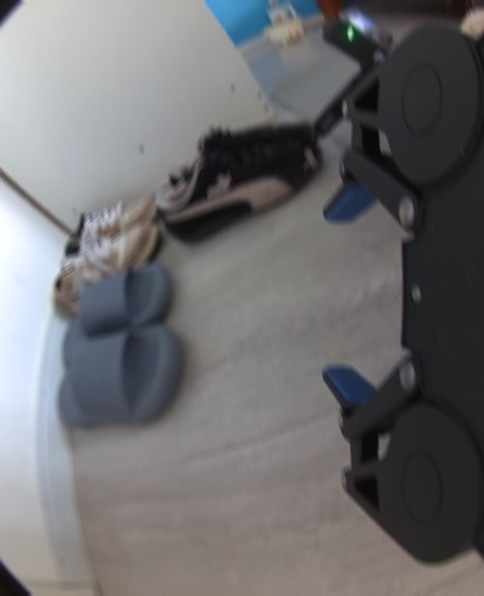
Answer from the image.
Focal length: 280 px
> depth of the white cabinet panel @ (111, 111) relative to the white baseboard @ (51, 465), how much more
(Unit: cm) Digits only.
14.7
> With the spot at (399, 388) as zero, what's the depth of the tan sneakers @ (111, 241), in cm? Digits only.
38.4
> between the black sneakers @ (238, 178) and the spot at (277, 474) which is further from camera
black sneakers @ (238, 178)
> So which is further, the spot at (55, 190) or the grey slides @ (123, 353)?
spot at (55, 190)
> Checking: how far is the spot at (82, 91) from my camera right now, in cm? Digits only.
36.0
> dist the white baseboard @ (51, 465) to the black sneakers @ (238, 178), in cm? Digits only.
50.8
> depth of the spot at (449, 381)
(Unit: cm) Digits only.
4.4
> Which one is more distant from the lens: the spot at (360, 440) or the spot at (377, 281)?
spot at (377, 281)
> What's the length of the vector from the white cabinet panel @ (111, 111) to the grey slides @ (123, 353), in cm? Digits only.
47.8
